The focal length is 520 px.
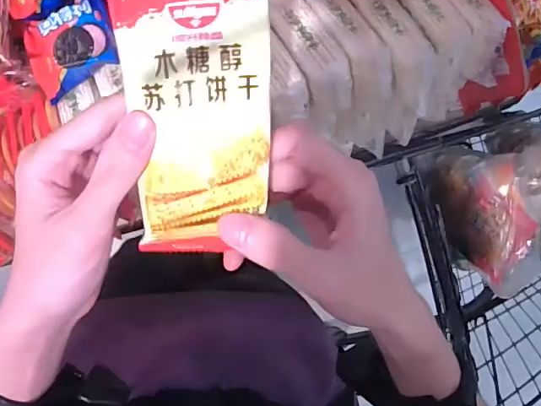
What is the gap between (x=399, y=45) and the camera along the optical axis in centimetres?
32.2

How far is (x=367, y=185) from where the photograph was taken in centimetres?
25.5

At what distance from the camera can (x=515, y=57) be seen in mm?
334

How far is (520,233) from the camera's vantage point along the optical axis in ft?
2.42

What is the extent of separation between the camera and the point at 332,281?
253 mm

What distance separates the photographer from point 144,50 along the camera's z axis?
187 millimetres

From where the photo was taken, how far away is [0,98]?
1.141 feet

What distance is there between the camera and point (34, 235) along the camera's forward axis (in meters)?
0.22

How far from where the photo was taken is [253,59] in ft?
0.65

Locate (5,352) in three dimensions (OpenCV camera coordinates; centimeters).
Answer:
(-13.5, 8.3, 24.3)
